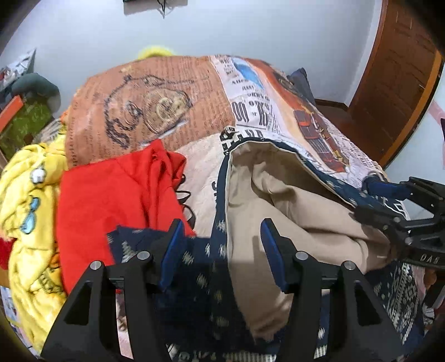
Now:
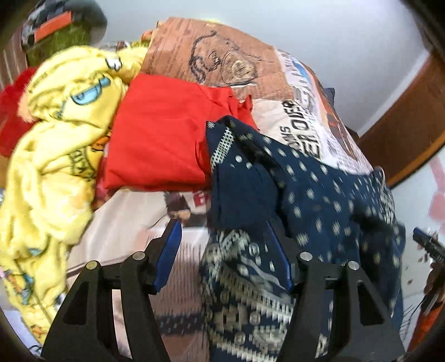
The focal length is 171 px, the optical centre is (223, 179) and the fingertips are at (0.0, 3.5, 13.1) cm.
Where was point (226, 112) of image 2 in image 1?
[143, 191]
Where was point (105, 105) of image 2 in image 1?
[43, 225]
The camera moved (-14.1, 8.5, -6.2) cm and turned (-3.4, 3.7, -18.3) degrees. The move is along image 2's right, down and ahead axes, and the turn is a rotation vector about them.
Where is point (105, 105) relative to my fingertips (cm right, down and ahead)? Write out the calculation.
Same point in image 1: (43, 225)
Lens distortion: too large to triangulate
Depth by eye ≈ 19.7 cm
Right of the camera ≈ -18.0 cm
Down from the camera ≈ -11.4 cm
Offset = (right, down, depth) − fingertips = (-18.0, -11.4, 19.7) − (0.0, 3.5, 13.1) = (-18.0, -14.9, 6.6) cm
Between the fingers? no
